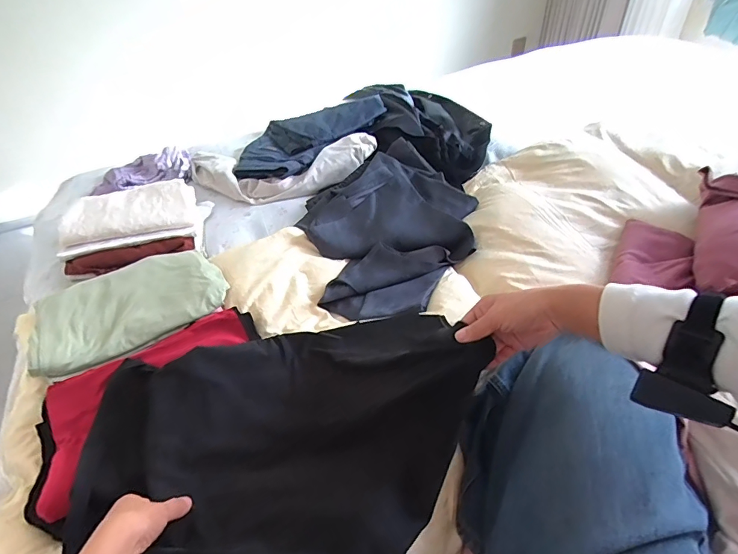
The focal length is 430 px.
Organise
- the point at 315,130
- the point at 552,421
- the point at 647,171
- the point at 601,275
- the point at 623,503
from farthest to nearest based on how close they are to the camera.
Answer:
the point at 315,130, the point at 647,171, the point at 601,275, the point at 552,421, the point at 623,503

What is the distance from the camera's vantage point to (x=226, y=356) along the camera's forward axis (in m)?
0.64

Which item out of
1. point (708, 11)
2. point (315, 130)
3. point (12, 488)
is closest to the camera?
point (12, 488)

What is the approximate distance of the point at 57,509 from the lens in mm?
505

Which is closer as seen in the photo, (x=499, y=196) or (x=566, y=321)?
(x=566, y=321)

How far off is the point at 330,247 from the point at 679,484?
65.4 centimetres

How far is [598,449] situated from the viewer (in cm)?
46.5

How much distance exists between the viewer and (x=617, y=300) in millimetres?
395

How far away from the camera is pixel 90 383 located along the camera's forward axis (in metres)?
0.63

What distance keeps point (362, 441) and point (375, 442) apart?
0.055 feet

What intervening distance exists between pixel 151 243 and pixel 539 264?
760mm

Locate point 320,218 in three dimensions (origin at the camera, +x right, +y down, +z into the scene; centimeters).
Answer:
(-10.5, -12.6, 93.7)

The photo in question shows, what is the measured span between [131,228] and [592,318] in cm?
84.4

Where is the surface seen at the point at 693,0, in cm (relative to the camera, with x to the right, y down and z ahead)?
(157.0, -133.4, 208.5)

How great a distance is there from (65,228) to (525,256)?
888 mm

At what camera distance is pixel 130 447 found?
0.53 m

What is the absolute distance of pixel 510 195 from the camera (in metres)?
0.93

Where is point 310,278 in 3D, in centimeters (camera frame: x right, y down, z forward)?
(-11.2, 0.3, 83.0)

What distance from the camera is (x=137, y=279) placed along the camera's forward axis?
2.549 feet

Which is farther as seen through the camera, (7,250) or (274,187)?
(7,250)

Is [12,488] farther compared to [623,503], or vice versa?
[12,488]

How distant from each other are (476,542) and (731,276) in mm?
546

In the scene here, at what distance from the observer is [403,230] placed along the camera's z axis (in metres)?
0.89
